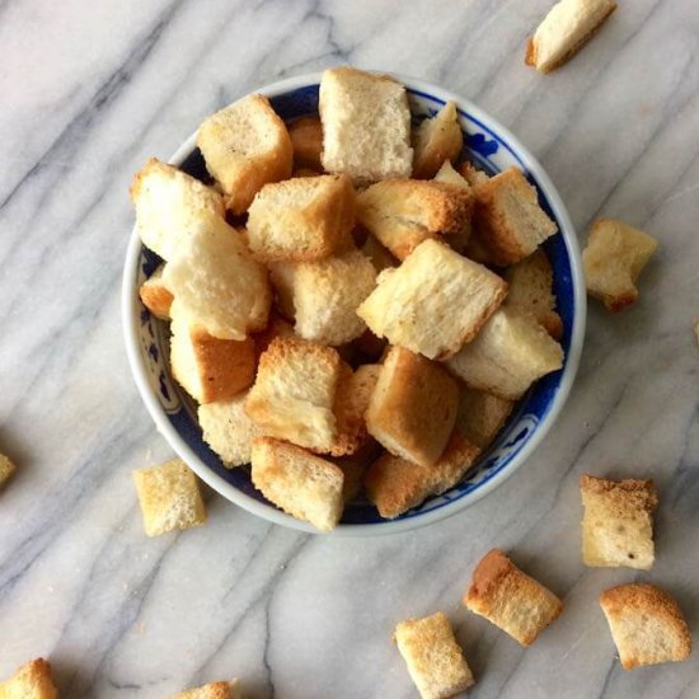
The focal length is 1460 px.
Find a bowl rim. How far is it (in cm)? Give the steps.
Location: (422, 517)
Edge pixels: (159, 430), (575, 231)
Apparent span = √((575 − 159)² + (430 − 231)²) = 461 px
Actual span ≈ 11.3 cm
Distance = focal length × actual span ÷ apparent span = 1460 × 11.3 ÷ 461 = 35.8 cm
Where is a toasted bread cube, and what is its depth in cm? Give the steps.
Location: (432, 301)
Edge pixels: (360, 317), (506, 284)
Apparent span = √((506 − 360)² + (317 − 284)²) = 150 px
Actual span ≈ 3.5 cm
Distance = focal length × actual span ÷ apparent span = 1460 × 3.5 ÷ 150 = 34.1 cm
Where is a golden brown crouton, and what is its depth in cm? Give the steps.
Location: (511, 599)
Edge pixels: (475, 570), (545, 627)
Apparent span = √((545 − 475)² + (627 − 570)²) = 90 px
Actual span ≈ 2.4 cm
Distance = focal length × actual span ÷ apparent span = 1460 × 2.4 ÷ 90 = 38.9 cm
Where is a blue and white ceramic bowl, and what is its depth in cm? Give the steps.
Location: (522, 417)
Edge pixels: (153, 413), (576, 249)
Apparent span = √((576 − 153)² + (413 − 249)²) = 454 px
Actual span ≈ 11.2 cm
Distance = focal length × actual span ÷ apparent span = 1460 × 11.2 ÷ 454 = 36.0 cm
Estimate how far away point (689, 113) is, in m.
0.405
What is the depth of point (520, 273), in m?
0.360
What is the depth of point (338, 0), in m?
0.407
